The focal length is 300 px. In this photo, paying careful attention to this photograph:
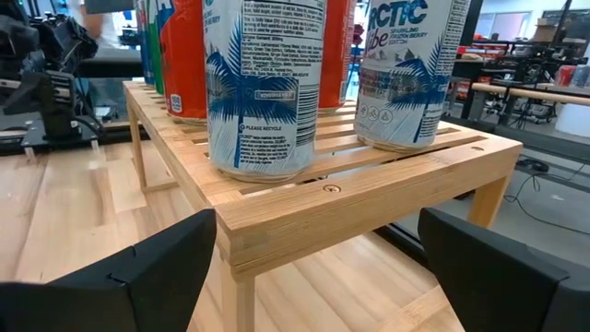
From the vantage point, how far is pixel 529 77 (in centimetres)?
276.6

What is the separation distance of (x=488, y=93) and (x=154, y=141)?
10.674 feet

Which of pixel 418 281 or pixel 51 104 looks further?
pixel 51 104

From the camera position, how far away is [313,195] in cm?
14.8

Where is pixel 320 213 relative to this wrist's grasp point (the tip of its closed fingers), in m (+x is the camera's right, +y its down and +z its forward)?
(0.002, 0.003, 0.034)

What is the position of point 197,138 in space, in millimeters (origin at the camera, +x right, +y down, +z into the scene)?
(-68, -21, 216)

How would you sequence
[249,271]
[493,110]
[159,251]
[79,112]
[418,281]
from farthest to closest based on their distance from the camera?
1. [493,110]
2. [79,112]
3. [418,281]
4. [249,271]
5. [159,251]

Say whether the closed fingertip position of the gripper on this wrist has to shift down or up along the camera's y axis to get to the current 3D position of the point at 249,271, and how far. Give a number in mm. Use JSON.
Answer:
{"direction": "down", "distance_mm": 26}

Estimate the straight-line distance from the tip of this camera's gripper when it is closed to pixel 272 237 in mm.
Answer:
32

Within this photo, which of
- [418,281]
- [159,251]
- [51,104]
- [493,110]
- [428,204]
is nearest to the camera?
[159,251]

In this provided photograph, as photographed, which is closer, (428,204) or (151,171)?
(428,204)

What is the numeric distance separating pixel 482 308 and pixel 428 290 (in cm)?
27.4

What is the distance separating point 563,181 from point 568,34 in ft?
4.487

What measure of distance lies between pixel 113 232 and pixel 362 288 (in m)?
0.308

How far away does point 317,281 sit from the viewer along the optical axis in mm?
320

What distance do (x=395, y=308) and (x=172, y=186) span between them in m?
0.372

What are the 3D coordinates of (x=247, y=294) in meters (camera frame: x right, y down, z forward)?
(-0.020, 0.057, 0.135)

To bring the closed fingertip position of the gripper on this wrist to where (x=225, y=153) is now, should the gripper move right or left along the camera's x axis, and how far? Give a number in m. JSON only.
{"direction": "left", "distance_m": 0.046}

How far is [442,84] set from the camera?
0.187 m

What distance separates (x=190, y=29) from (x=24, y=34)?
1.366 ft

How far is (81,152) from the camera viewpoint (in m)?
0.602

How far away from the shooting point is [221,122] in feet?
0.495

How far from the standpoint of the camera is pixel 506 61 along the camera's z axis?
2.909m

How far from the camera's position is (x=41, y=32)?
21.07 inches

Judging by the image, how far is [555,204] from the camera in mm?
2236

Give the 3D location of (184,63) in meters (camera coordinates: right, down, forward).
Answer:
(-0.076, -0.073, 0.210)
